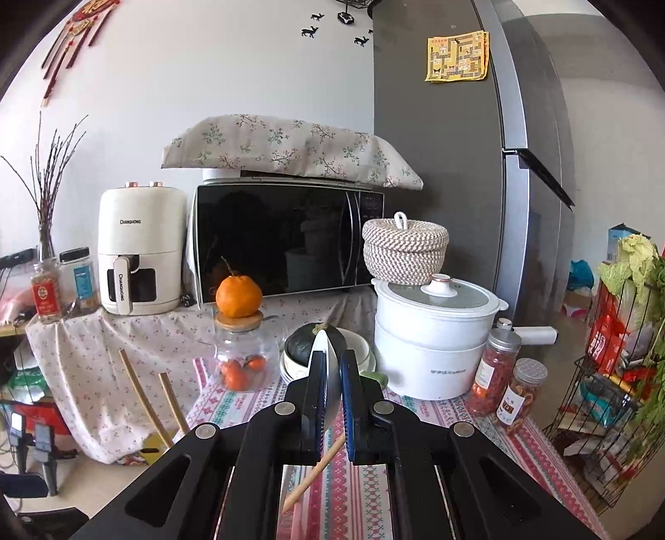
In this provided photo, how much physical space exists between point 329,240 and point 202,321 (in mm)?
347

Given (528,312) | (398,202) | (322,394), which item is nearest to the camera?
(322,394)

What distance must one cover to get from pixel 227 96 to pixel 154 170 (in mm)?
336

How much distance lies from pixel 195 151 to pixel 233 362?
379 mm

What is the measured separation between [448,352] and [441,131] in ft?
2.04

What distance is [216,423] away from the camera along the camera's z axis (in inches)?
12.18

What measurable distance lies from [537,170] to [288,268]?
67.8 cm

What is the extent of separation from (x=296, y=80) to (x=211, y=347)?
907mm

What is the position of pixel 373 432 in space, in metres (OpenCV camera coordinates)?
(0.012, 0.048, 0.065)

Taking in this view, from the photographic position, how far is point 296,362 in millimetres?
386

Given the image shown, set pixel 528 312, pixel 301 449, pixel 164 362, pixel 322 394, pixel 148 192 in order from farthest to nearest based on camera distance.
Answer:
pixel 528 312
pixel 164 362
pixel 148 192
pixel 322 394
pixel 301 449

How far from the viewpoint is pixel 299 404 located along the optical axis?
7.8 centimetres

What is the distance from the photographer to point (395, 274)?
0.44m

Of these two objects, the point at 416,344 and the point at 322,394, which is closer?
the point at 322,394

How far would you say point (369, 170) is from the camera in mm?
565

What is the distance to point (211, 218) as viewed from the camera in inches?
17.79

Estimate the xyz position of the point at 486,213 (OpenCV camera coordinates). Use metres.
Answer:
(0.381, -0.147, 0.552)

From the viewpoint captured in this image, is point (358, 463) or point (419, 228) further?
point (419, 228)

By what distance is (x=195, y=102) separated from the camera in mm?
621

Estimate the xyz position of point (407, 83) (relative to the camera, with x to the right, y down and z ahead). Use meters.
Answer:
(0.256, -0.656, 0.701)

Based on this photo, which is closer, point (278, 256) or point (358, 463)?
point (358, 463)

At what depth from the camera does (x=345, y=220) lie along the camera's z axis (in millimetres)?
600

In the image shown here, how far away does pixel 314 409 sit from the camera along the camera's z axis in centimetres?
7.2
